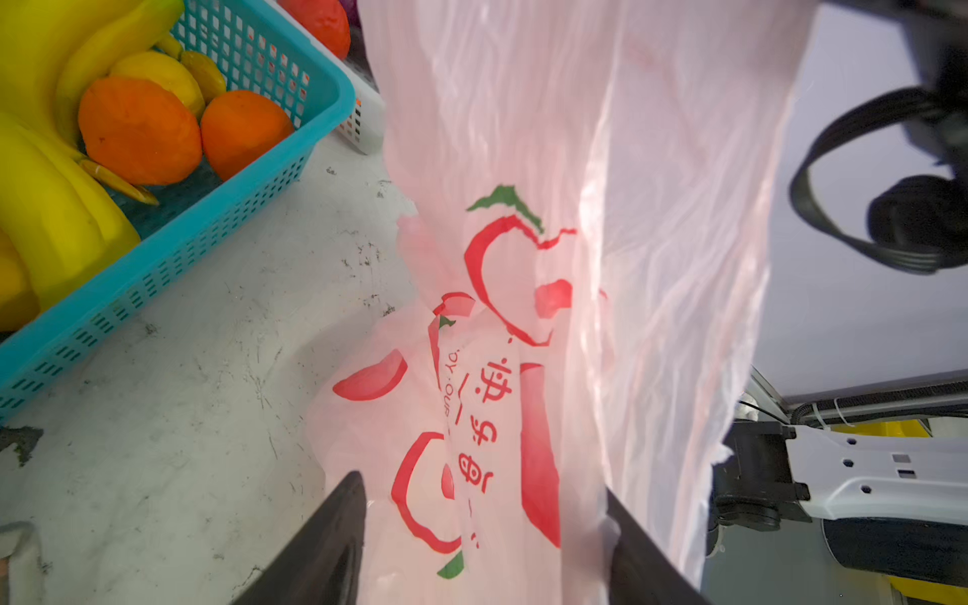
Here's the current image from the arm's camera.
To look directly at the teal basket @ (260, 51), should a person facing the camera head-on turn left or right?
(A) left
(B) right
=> B
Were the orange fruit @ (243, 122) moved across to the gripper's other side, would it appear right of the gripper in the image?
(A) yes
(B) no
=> A
